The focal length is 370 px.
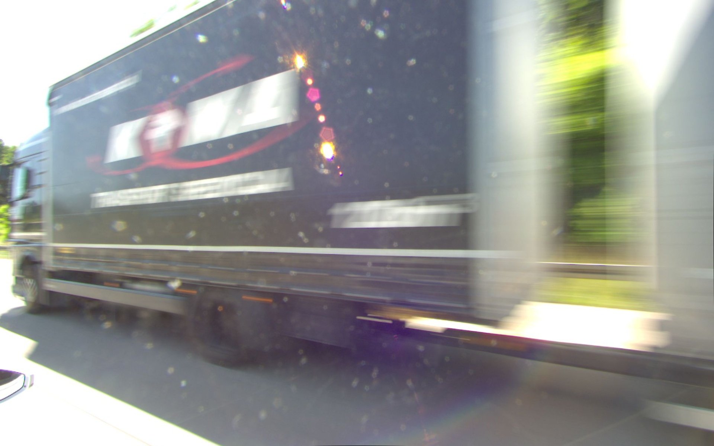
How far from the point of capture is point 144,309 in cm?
536

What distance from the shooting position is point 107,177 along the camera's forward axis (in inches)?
211

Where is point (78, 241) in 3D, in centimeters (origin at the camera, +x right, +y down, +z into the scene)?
(-435, 18, 570)

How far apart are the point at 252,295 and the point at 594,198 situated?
10.7 m

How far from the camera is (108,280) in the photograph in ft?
20.6

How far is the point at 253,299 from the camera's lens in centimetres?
397

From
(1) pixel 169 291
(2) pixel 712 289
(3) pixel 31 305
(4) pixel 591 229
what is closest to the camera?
(2) pixel 712 289

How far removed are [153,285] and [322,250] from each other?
3082mm

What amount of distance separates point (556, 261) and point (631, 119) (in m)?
1.24

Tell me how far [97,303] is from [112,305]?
2.84ft

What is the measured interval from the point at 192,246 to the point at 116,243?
1734mm

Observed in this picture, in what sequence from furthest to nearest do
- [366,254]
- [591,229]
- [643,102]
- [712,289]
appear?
1. [591,229]
2. [712,289]
3. [366,254]
4. [643,102]

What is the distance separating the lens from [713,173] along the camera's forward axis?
10.5ft

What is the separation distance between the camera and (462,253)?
2.51 m

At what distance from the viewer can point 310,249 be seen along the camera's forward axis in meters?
3.29

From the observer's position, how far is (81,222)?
584 centimetres

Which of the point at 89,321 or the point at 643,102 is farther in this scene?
the point at 89,321

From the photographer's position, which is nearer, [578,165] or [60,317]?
[60,317]

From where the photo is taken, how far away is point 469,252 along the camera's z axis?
2.50 m

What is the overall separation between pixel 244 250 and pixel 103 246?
301 centimetres

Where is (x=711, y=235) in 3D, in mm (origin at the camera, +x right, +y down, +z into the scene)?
(3227, 52, 3330)

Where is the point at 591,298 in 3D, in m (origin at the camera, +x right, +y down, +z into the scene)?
(4.76, 1.34, 7.42)

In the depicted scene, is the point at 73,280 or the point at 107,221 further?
the point at 73,280
